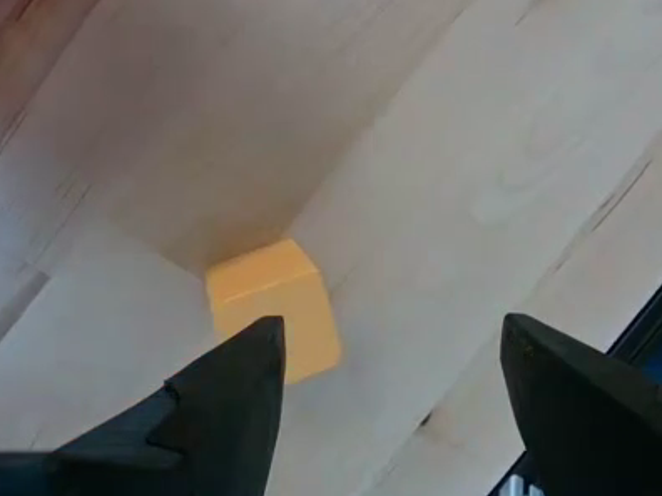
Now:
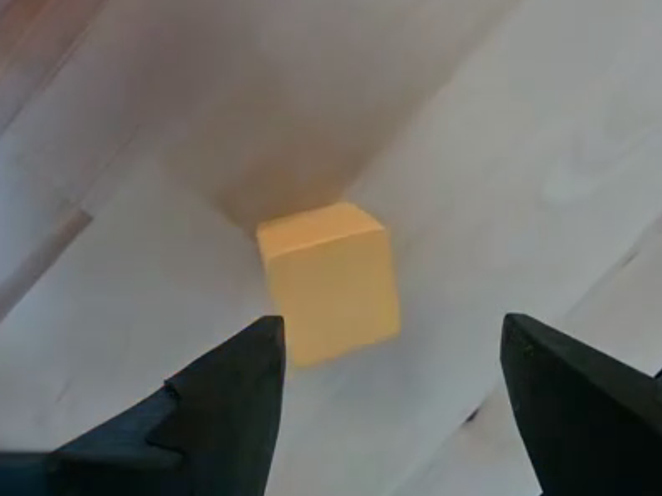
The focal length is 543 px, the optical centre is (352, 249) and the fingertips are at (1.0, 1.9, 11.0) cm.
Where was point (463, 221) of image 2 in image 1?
[399, 248]
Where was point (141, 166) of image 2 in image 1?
[91, 225]
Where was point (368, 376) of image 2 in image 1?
[323, 395]
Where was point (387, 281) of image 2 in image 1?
[323, 319]
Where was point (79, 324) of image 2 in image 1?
[47, 373]
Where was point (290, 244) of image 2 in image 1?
[233, 289]
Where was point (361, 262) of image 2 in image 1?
[301, 301]
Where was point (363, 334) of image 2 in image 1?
[307, 367]
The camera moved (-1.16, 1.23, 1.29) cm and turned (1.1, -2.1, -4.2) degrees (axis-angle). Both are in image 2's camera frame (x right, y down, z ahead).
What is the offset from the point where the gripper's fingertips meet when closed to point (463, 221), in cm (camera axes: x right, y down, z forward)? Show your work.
In image 1: (399, 248)
Lens distortion: small
Corrected for the turn = (399, 248) rotated by (-1.1, 2.1, 4.2) degrees = (419, 263)
Parallax in x = 419 - 463 = -44 px
Pixels from centre = 419 - 352 = 67 px
Depth = (focal length * move right - pixels from centre * move ahead) / parallax = (543 * (-1.16) - 67 * 1.29) / (-44) = (-629.88 - 86.43) / (-44) = -716.31 / (-44) = 16.3 cm
Right of the camera = (x - centre x) * depth / focal length = (463 - 352) * 16.3 / 543 = 3.3 cm
Down from the camera = (y - centre y) * depth / focal length = (221 - 249) * 16.3 / 543 = -0.8 cm
Offset = (right, down, depth) - fingertips = (3.3, -0.8, 16.3) - (1.0, 1.9, 11.0) = (2.3, -2.7, 5.3) cm
Is that point where the fingertips would close? no
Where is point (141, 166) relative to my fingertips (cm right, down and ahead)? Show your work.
In image 1: (91, 225)
Lens distortion: small
Corrected for the turn = (91, 225) rotated by (-1.1, 2.1, 4.2) degrees = (117, 218)
Parallax in y = 218 - 166 = 52 px
Pixels from centre = 218 - 249 = -31 px
Depth = (focal length * move down - pixels from centre * move ahead) / parallax = (543 * 1.23 - (-31) * 1.29) / 52 = (667.89 - (-39.99)) / 52 = 707.88 / 52 = 13.6 cm
Right of the camera = (x - centre x) * depth / focal length = (141 - 352) * 13.6 / 543 = -5.3 cm
Down from the camera = (y - centre y) * depth / focal length = (166 - 249) * 13.6 / 543 = -2.1 cm
Offset = (right, down, depth) - fingertips = (-5.3, -2.1, 13.6) - (1.0, 1.9, 11.0) = (-6.3, -4.0, 2.6) cm
Is that point where the fingertips would close? no
